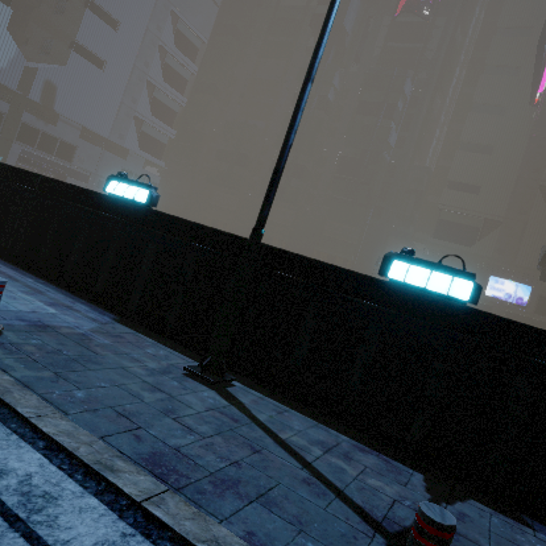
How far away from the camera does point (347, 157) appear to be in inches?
2537

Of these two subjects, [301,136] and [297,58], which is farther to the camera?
[297,58]

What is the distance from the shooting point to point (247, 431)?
14.6 feet

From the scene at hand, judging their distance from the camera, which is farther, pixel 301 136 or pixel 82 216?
pixel 301 136

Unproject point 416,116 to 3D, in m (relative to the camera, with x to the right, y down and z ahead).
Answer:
(22.47, -24.35, 63.38)

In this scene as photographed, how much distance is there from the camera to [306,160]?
68.5 m

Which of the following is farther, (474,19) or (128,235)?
(474,19)

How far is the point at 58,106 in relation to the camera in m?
58.6

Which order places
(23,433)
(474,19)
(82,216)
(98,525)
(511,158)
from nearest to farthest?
(98,525), (23,433), (82,216), (511,158), (474,19)

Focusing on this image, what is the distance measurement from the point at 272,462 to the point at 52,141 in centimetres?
6609

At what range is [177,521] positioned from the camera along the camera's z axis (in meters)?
2.71

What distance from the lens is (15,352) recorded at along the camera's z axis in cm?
469

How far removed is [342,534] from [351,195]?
63385mm

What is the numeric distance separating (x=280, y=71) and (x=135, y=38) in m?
25.3

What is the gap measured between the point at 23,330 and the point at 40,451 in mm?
2783

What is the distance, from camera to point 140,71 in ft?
219

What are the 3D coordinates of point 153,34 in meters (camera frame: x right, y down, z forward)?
(-18.18, -37.13, 66.70)

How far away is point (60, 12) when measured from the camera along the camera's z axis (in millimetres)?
60904

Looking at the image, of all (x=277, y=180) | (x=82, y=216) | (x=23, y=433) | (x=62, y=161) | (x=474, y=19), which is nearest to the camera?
(x=23, y=433)

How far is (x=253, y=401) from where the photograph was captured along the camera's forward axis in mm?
5432

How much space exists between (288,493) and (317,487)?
1.21 feet

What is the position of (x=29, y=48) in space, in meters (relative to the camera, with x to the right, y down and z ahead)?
(-34.18, -32.08, 62.54)

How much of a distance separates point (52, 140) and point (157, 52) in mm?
22396
